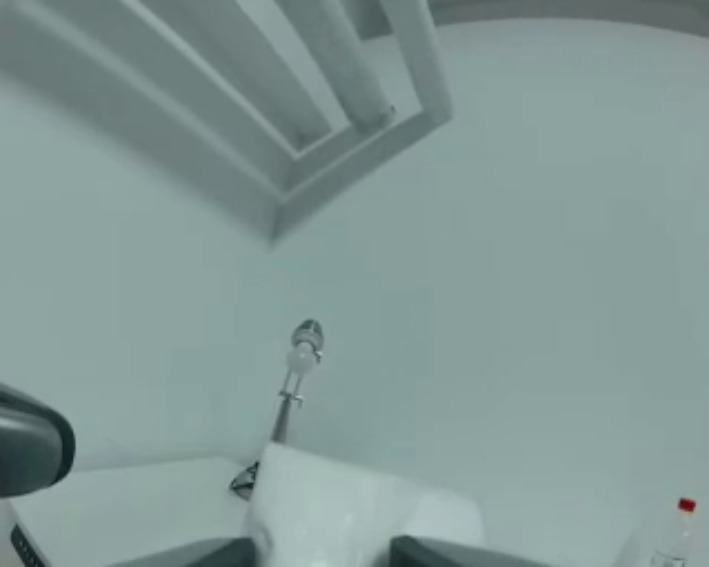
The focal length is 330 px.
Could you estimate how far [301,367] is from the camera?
1.765 ft

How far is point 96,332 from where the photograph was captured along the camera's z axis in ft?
1.981

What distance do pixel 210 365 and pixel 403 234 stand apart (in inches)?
25.47

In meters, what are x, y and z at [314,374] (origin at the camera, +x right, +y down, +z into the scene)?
(-0.108, 0.246, 0.885)

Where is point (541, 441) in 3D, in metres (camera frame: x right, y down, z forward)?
(0.406, 0.310, 0.618)

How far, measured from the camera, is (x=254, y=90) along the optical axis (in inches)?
40.37

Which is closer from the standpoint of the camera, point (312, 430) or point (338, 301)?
point (312, 430)

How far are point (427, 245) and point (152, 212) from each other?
0.687 meters

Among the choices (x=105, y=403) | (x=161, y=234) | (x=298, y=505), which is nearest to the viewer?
(x=298, y=505)

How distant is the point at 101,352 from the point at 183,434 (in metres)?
0.328

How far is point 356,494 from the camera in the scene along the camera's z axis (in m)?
0.106

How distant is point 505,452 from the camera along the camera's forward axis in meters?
0.636

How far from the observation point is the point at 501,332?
73.9 cm

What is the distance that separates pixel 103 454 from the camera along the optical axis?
570 mm

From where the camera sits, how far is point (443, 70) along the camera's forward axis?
878mm

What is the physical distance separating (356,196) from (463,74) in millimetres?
548

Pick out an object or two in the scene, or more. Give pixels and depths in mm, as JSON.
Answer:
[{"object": "tissues", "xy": [341, 494], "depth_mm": 105}]

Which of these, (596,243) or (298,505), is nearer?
(298,505)
